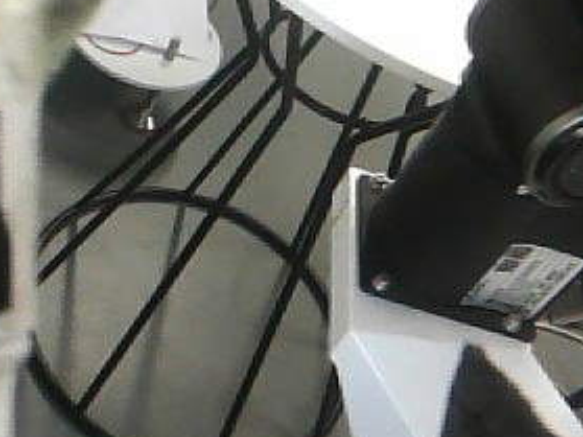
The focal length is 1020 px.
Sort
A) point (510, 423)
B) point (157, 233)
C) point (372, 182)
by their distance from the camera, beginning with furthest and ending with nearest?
point (157, 233) → point (372, 182) → point (510, 423)

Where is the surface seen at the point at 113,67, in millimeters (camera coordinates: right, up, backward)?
(-252, 214, -1441)

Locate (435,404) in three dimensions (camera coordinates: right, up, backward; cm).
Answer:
(6.7, -8.8, -49.1)

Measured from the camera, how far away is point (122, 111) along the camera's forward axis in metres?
1.60

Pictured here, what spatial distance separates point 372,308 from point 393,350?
0.073ft

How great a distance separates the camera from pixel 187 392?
1317 millimetres

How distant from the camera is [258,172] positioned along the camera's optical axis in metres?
1.65

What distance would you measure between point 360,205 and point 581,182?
0.13 m

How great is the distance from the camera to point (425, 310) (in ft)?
1.65

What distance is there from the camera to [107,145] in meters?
1.54

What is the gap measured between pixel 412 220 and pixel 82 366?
0.88m

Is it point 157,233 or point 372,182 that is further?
point 157,233

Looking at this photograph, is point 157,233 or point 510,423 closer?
point 510,423

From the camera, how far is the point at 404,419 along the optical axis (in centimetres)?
48.3

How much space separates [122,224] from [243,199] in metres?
0.22

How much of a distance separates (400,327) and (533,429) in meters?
0.39

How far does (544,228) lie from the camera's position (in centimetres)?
47.0

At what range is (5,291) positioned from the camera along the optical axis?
0.14 m

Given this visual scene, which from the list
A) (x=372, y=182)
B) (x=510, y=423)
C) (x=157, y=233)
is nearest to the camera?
(x=510, y=423)

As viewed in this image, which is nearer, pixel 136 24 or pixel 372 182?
pixel 372 182

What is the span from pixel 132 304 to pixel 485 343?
926 millimetres

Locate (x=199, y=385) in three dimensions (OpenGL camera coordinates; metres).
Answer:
(-0.120, -0.219, -1.332)

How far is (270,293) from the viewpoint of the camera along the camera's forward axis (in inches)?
58.72
